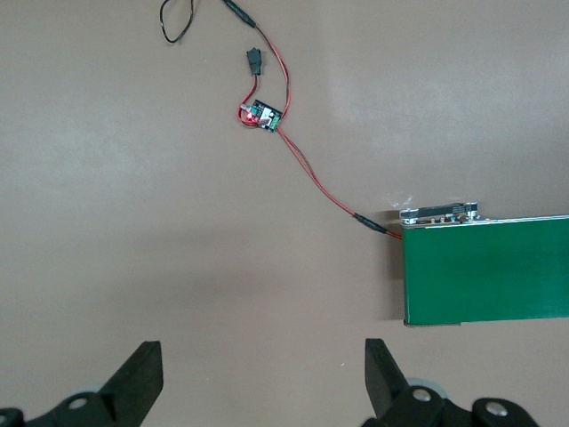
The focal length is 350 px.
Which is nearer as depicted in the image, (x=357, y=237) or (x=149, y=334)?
(x=357, y=237)

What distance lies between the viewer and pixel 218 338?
0.620m

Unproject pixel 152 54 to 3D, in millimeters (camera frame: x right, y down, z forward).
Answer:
(-219, -265, 556)

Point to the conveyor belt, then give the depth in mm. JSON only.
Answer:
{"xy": [489, 267], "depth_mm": 497}

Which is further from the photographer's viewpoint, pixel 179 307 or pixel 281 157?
pixel 179 307

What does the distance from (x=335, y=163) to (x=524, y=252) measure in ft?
1.001

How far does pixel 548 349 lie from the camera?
58.2 cm

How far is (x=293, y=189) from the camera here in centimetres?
57.3

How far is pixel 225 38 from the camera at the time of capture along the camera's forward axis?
1.789 ft

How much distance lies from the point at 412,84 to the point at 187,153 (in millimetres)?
379

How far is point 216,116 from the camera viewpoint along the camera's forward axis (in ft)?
1.851

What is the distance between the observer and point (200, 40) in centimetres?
54.8

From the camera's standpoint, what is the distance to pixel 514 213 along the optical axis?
555 millimetres

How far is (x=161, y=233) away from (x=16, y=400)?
0.453 m

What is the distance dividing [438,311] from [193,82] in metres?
0.526

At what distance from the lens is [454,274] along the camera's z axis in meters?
0.503

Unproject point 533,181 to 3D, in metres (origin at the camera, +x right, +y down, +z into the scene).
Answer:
(0.394, -0.058, 0.545)
